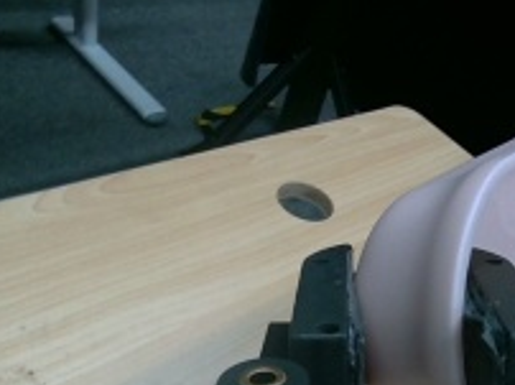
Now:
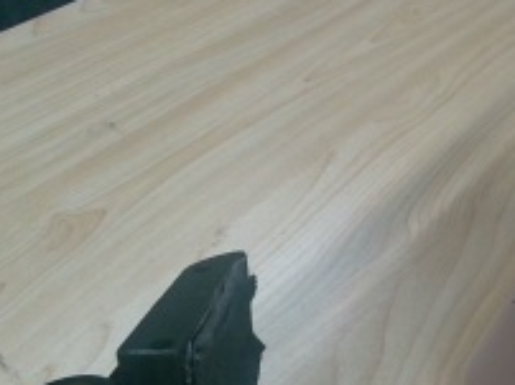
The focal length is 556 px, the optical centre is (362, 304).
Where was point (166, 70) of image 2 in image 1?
[116, 303]
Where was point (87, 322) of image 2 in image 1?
out of view
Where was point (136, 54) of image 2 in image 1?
[85, 277]
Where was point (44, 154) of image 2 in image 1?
out of view
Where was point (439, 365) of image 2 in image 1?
out of view
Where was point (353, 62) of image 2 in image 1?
hidden
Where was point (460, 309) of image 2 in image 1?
out of view
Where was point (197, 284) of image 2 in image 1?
on the gripper
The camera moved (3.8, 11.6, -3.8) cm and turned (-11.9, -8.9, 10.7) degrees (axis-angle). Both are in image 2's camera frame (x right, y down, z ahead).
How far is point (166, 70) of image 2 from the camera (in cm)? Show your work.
In image 1: (116, 303)
Lens distortion: small
Corrected for the turn = (116, 303) rotated by (11.9, 8.9, -10.7) degrees = (204, 226)
Disparity in y = 226 - 70 = 156 px
Pixels from centre = 226 - 304 = -78 px
Depth = (focal length × move down - pixels from centre × move ahead) / disparity = (556 × 11.6 - (-78) × (-3.8)) / 156 = (6449.6 - 296.4) / 156 = 6153.2 / 156 = 39.4 cm
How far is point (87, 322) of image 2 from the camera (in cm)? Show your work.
In image 1: out of view, so can't triangulate
Depth ≈ 28.1 cm
